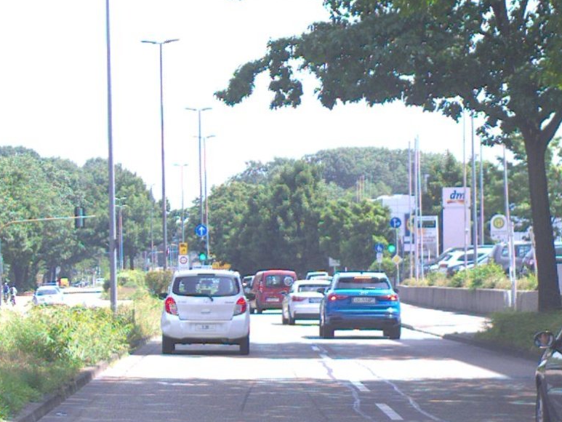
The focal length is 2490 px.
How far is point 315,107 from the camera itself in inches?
1952

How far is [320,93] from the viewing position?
49729mm

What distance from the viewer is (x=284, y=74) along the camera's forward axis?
160 ft

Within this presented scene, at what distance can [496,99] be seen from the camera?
46946mm

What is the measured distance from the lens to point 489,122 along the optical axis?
49674 mm

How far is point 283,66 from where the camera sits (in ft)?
161

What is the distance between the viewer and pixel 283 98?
49141mm
